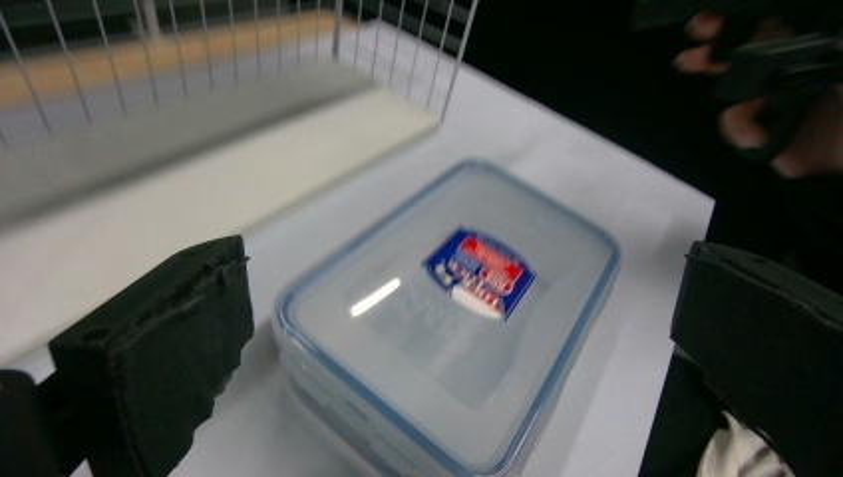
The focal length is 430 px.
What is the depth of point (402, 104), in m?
0.446
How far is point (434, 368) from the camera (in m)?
0.189
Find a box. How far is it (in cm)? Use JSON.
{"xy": [448, 318], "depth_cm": 20.7}
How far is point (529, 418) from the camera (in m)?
0.182
